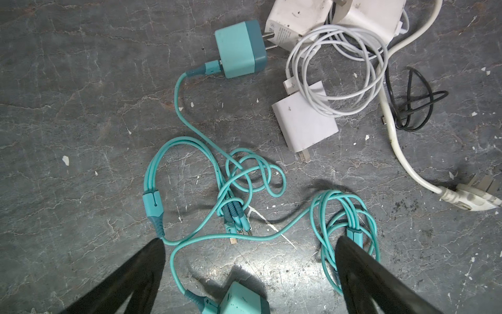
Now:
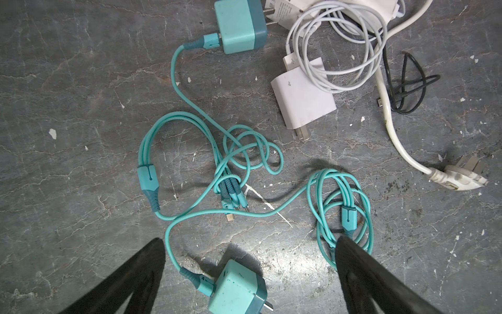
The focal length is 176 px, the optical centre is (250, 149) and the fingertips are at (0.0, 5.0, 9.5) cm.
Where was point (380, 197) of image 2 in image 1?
[387, 217]
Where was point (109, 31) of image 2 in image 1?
[117, 61]
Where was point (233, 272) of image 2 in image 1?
[237, 297]
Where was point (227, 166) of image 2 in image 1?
[229, 189]
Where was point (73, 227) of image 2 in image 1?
[84, 249]
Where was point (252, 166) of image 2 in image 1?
[255, 189]
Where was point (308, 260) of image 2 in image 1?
[313, 282]
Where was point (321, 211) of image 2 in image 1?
[324, 234]
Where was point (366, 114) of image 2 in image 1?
[370, 132]
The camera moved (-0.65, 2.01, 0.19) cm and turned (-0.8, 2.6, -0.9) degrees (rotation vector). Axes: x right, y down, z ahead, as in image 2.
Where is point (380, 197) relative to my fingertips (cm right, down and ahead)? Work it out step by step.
In image 1: (387, 217)
Lens distortion: small
With the camera's turn undone = (387, 217) rotated by (0.8, -2.6, 0.9) degrees = (373, 214)
Shift in y = 214 − 197 = 17 px
Pixels from centre = 214 − 149 = 65 px
Depth = (focal length × move down − pixels from centre × move ahead) ÷ shift = (176 × 2.01 − 65 × 0.19) ÷ 17 = (353.76 − 12.35) ÷ 17 = 341.41 ÷ 17 = 20.1 cm
Right of the camera ≈ 14.9 cm
Down from the camera ≈ 5.1 cm
From the fingertips = (right, down, depth) − fingertips = (14.9, 5.1, 20.1) − (0.0, 5.0, 9.5) = (14.9, 0.1, 10.6) cm
Is that point where the fingertips would close? no
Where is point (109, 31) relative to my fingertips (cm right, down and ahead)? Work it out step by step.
In image 1: (117, 61)
Lens distortion: small
With the camera's turn undone = (117, 61) rotated by (0.8, -2.6, 0.9) degrees = (104, 52)
Shift in y = 52 − 31 = 21 px
Pixels from centre = 52 − 149 = -97 px
Depth = (focal length × move down − pixels from centre × move ahead) ÷ shift = (176 × 2.01 − (-97) × 0.19) ÷ 21 = (353.76 − (-18.43)) ÷ 21 = 372.19 ÷ 21 = 17.7 cm
Right of the camera ≈ -14.3 cm
Down from the camera ≈ -11.2 cm
From the fingertips = (right, down, depth) − fingertips = (-14.3, -11.2, 17.7) − (0.0, 5.0, 9.5) = (-14.3, -16.2, 8.2) cm
Is that point where the fingertips would close? no
